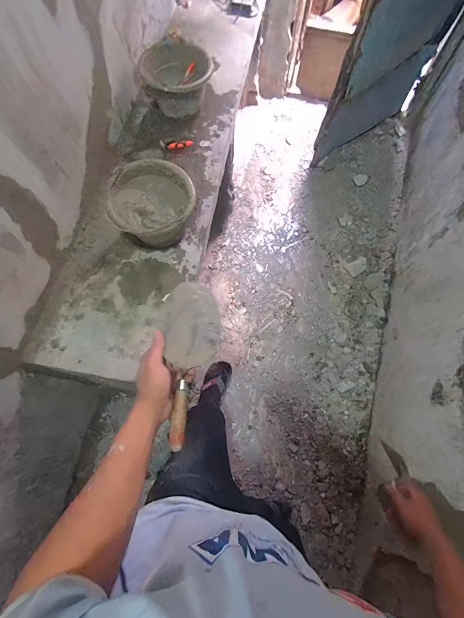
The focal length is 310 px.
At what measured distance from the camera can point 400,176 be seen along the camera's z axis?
1.773m

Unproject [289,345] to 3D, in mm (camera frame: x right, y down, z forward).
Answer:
(275, 173, 1463)

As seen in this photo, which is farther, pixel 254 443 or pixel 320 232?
pixel 320 232

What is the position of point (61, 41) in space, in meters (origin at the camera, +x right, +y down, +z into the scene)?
(-0.444, -0.698, 0.799)

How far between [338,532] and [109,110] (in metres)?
1.781

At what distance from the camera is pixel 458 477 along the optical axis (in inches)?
29.97

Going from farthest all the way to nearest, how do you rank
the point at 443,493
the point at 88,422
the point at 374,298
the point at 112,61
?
the point at 374,298 > the point at 88,422 > the point at 112,61 > the point at 443,493

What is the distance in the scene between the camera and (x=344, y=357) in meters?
1.440

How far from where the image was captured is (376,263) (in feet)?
5.188

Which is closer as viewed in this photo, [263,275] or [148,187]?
[148,187]

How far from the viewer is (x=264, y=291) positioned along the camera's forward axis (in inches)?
61.93

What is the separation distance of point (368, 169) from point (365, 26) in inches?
30.49

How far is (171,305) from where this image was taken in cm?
53.5

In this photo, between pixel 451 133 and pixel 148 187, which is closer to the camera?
pixel 148 187

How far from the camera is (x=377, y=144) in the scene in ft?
6.156

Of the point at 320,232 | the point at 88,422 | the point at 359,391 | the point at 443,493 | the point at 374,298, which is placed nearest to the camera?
the point at 443,493

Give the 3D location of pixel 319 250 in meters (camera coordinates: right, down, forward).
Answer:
(0.473, -0.316, 1.653)

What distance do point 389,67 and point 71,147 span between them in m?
1.517

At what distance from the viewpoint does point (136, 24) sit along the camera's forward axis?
1119 mm

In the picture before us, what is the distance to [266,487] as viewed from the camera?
126.7 cm

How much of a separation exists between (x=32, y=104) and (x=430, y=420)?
1.374m

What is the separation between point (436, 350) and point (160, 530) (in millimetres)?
953

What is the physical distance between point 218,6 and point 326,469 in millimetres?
2093
